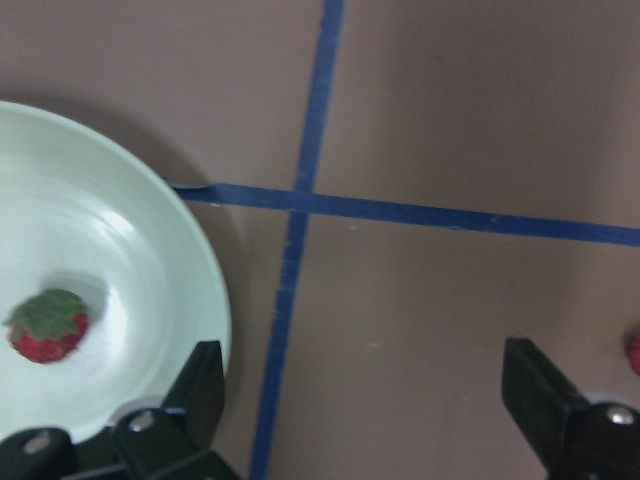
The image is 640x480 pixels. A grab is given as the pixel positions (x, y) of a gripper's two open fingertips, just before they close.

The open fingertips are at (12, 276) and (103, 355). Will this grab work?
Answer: Yes

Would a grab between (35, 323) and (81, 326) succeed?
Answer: No

